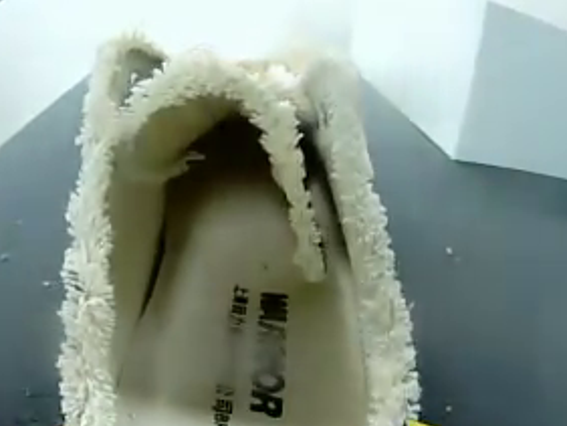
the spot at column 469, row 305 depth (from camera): 18 cm
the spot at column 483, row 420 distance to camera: 13 cm
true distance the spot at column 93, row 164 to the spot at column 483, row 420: 15 cm
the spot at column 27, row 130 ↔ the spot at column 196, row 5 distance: 112 cm
